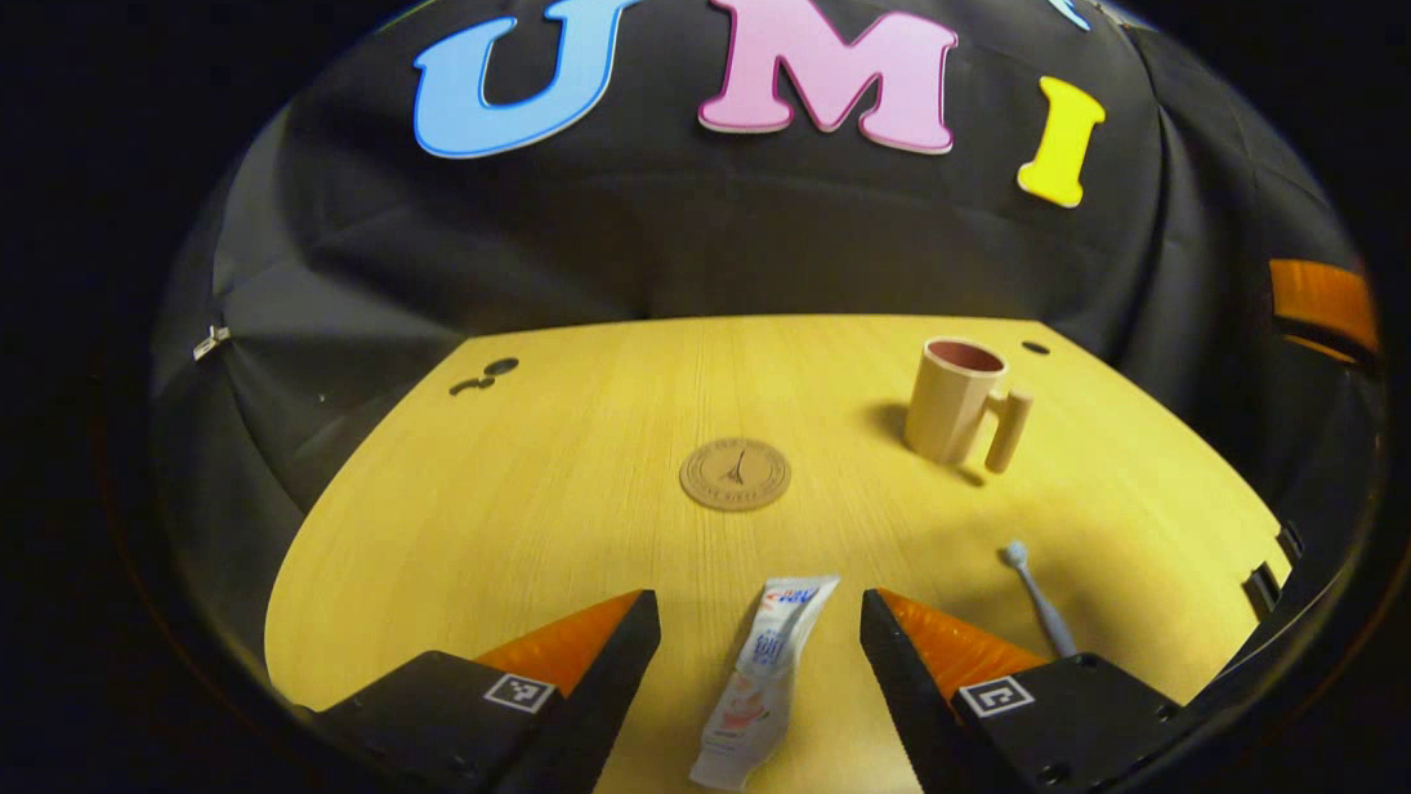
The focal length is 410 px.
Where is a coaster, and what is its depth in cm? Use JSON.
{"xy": [735, 472], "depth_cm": 34.2}
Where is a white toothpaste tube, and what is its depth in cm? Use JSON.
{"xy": [775, 655], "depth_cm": 18.1}
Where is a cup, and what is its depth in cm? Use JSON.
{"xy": [958, 371], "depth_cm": 30.1}
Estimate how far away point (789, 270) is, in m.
0.59
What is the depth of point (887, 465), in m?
0.36
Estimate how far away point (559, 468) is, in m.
0.33
